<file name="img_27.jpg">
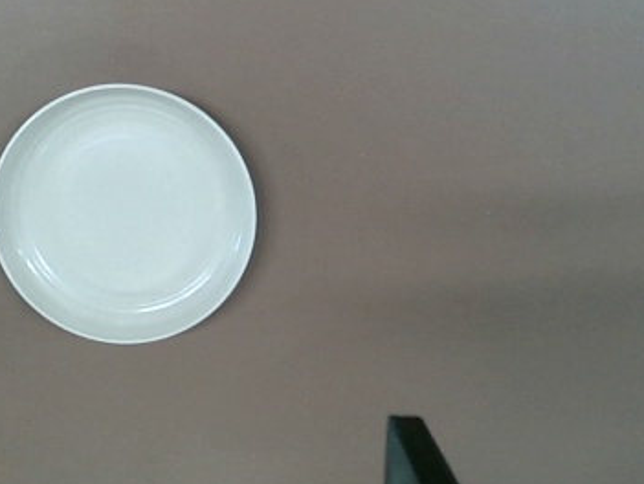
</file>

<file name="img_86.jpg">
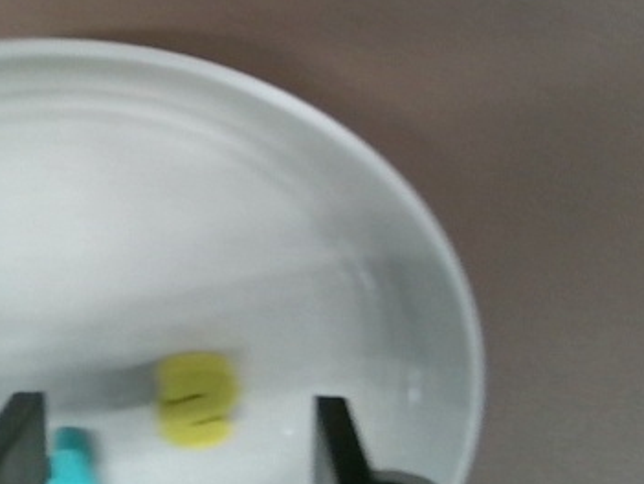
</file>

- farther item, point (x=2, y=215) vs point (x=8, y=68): point (x=2, y=215)
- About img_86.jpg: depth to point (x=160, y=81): 13.5 cm
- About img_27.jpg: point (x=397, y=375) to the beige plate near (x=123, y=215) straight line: 25.3 cm
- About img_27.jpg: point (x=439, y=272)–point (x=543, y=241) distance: 8.4 cm
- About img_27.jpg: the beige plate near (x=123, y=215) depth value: 53.3 cm
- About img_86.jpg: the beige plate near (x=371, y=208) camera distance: 16.0 cm
